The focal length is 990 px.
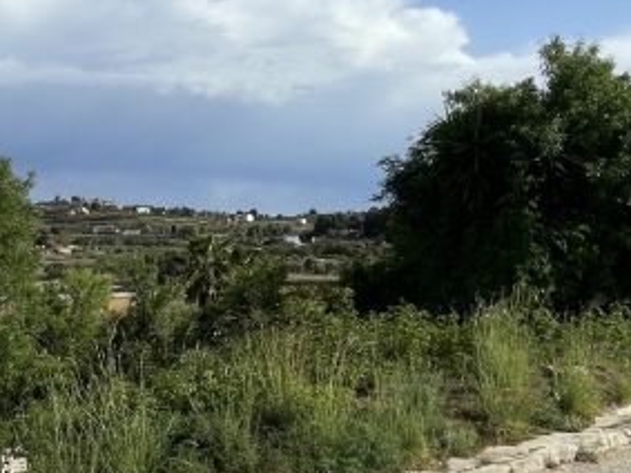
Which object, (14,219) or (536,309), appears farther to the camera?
(14,219)

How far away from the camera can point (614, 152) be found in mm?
15873

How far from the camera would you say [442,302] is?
16.0 m

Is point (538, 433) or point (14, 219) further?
point (14, 219)

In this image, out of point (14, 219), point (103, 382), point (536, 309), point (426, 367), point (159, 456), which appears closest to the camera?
point (159, 456)

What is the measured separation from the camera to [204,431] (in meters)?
7.02

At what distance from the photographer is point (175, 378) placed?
828 centimetres

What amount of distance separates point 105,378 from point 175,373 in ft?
2.09

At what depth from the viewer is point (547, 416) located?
9.22 m

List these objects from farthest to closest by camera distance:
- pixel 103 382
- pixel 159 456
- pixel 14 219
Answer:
pixel 14 219 → pixel 103 382 → pixel 159 456

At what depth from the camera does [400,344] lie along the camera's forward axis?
35.2 feet

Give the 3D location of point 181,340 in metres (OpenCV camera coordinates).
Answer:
(-2.10, 1.61, 15.15)

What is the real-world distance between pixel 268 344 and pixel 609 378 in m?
3.76

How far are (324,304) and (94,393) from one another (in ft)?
28.8

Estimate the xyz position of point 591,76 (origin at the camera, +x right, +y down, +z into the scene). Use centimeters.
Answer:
(404, -238, 1581)

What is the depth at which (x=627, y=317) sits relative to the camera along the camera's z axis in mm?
15035

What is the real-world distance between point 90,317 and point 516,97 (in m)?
7.76

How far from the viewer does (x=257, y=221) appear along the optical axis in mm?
53238

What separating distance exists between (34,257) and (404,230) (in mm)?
6420

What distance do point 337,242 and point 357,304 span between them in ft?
42.4

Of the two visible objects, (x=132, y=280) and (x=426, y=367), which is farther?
(x=132, y=280)

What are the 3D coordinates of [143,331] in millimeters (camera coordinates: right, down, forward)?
(-2835, 1551, 15935)

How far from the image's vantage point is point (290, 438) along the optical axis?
7.30 metres
